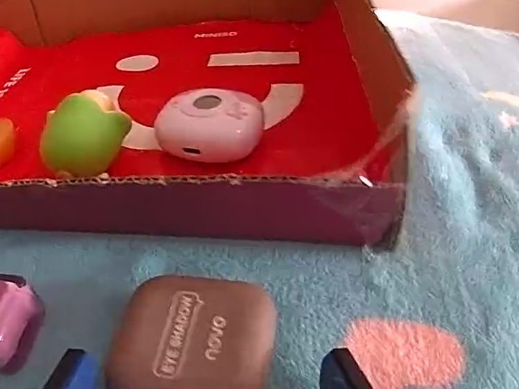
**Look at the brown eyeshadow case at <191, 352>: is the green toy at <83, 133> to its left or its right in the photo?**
left

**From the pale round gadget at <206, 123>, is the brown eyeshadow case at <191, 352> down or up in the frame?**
down

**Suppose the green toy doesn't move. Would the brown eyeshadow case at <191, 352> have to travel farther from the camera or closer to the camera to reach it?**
farther

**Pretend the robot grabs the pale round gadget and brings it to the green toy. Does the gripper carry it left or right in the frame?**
left

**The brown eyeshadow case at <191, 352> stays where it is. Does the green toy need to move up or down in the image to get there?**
down

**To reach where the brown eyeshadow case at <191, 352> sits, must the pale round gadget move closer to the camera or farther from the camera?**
closer

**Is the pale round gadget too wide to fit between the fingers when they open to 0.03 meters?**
yes

